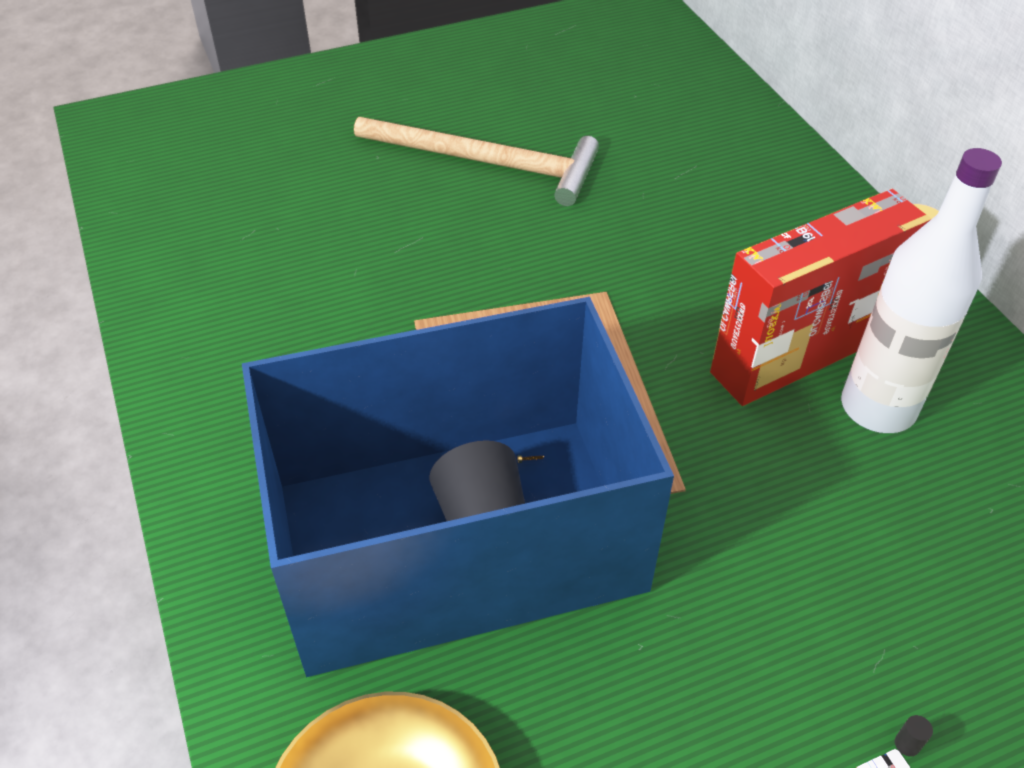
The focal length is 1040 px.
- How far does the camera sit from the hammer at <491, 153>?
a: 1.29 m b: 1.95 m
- a
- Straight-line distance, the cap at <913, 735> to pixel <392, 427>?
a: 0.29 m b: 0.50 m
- b
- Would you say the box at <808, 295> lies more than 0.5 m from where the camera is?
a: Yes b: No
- a
